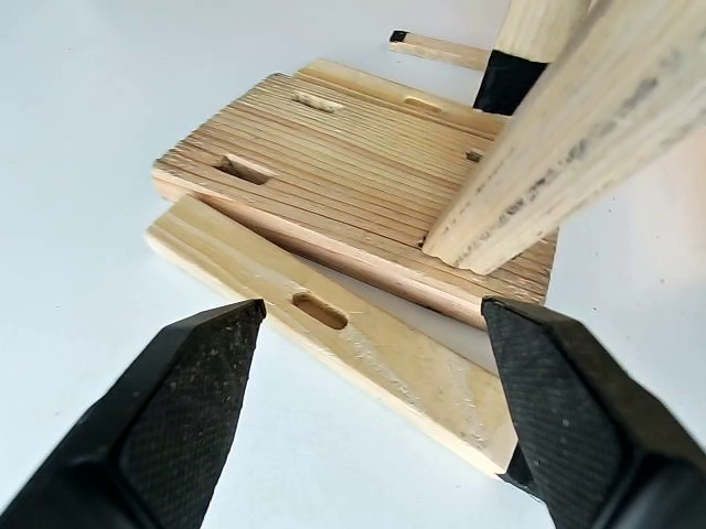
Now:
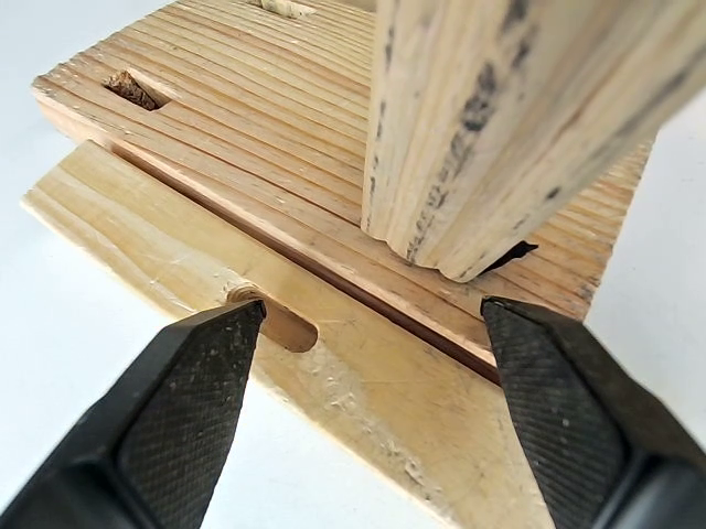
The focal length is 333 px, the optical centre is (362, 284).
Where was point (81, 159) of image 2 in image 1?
[168, 215]
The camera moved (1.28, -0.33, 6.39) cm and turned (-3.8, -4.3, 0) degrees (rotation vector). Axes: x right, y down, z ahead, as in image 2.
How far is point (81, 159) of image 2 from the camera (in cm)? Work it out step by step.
Same point in image 1: (168, 215)
Lens distortion: small
With the camera's turn undone = (168, 215) rotated by (3.8, 4.3, 0) degrees = (197, 195)
Disparity in x = 197 − 81 = 116 px
Pixels from centre = 197 − 362 = -165 px
Depth = (focal length × move right − pixels from centre × move ahead) ÷ disparity = (333 × 1.28 − (-165) × 6.39) ÷ 116 = (426.24 − (-1054.35)) ÷ 116 = 1480.59 ÷ 116 = 12.8 cm
